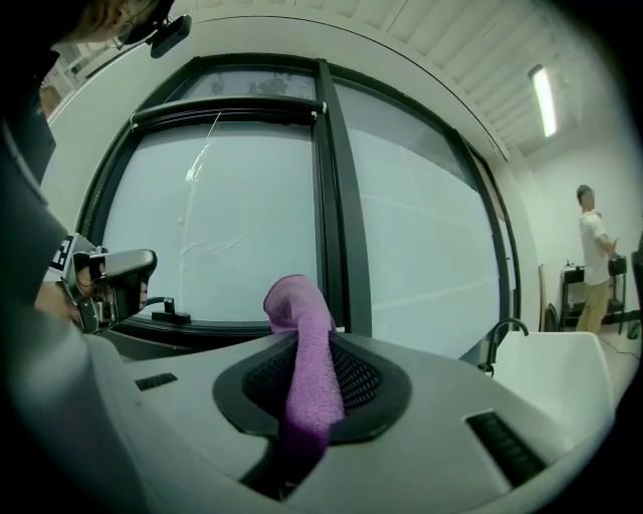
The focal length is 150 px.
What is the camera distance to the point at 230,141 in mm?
423

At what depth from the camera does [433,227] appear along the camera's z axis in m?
0.594

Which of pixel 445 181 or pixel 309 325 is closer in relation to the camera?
pixel 309 325

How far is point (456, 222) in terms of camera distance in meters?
0.671

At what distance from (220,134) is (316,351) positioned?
72.3 centimetres

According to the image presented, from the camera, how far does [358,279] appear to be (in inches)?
14.17

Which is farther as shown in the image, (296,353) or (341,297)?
(341,297)

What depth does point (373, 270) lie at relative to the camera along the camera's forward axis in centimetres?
46.6

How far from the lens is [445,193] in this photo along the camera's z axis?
0.689 m

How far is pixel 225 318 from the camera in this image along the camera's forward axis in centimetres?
34.5

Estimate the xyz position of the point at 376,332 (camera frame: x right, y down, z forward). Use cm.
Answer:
(17.0, 24.3, 43.2)

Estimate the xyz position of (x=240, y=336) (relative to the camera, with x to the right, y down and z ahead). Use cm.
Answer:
(-18.3, 18.3, 29.4)

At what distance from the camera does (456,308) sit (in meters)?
0.565

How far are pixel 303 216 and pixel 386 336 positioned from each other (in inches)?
18.43

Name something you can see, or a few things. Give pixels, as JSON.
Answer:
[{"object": "person", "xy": [595, 255]}]

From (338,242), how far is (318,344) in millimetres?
298

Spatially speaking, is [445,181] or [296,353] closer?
[296,353]

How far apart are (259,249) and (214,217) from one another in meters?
0.169
